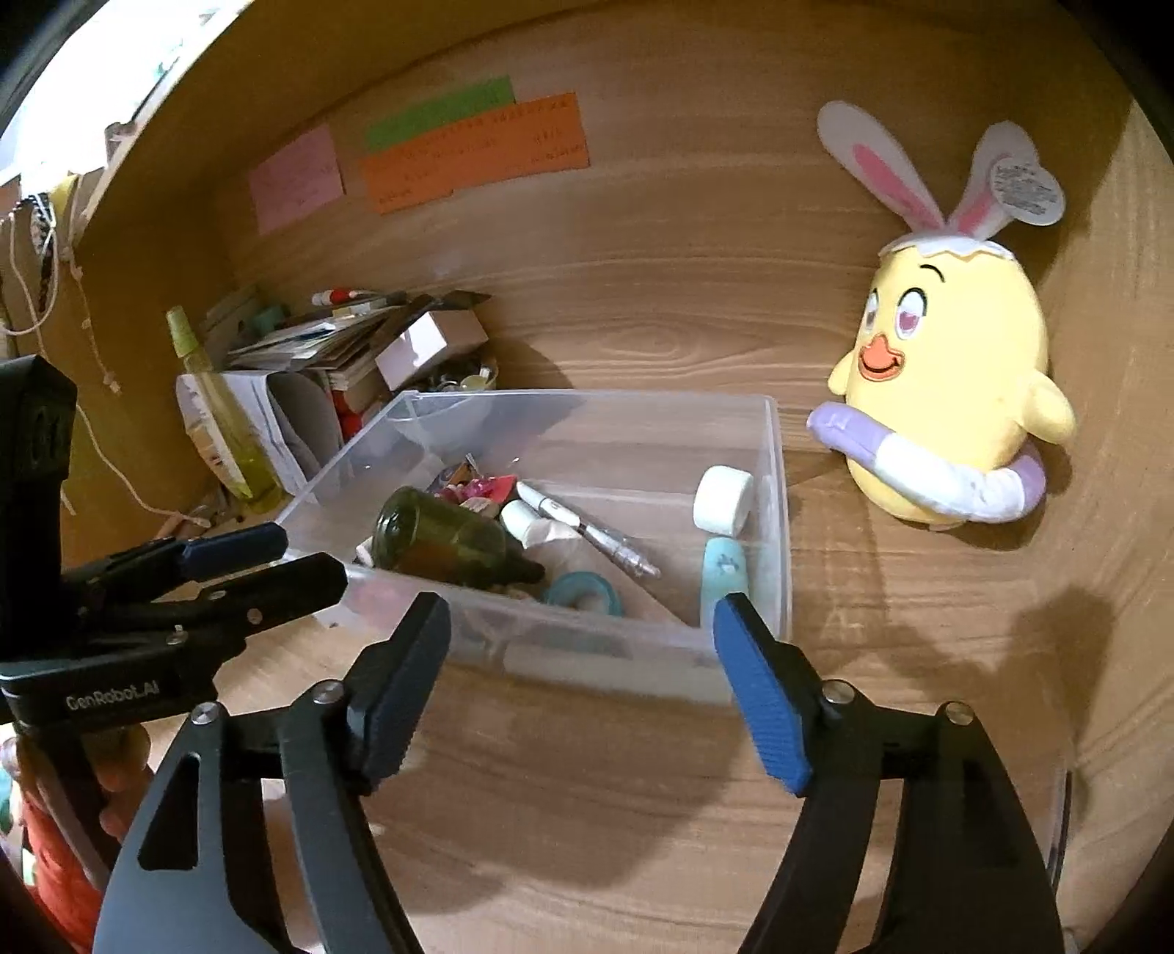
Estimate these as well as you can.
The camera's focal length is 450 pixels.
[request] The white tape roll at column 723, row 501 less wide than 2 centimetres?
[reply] no
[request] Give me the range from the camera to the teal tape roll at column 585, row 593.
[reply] about 21.9 centimetres
